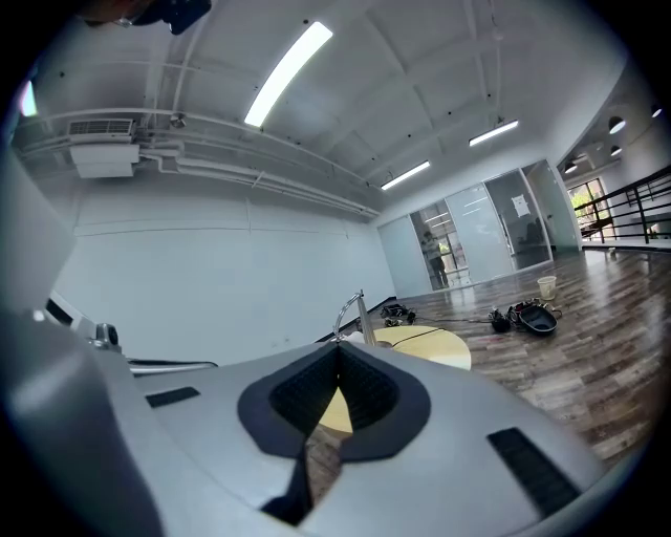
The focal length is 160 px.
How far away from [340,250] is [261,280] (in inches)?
80.83

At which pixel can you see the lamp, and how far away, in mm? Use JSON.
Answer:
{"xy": [367, 326], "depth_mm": 551}

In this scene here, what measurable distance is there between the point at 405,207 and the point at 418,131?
2126 millimetres

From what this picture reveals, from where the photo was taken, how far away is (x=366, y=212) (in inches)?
180.08

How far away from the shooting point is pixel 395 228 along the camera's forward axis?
471.7 cm

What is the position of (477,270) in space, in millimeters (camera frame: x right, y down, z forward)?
(3655, 127, 3306)

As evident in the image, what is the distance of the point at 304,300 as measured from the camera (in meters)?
2.766

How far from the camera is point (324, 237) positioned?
141.36 inches

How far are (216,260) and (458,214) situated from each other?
5.345 m

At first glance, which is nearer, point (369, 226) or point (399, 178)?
point (399, 178)

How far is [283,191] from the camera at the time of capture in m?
2.660

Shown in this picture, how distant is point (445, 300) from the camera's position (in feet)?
10.182

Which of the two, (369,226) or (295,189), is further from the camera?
(369,226)

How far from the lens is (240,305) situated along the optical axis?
6.591ft

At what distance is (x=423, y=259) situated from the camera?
4.246 meters

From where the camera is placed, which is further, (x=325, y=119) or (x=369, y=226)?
(x=369, y=226)

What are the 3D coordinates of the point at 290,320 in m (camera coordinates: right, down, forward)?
(-0.757, 0.911, 2.469)

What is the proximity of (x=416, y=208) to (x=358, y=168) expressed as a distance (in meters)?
2.039
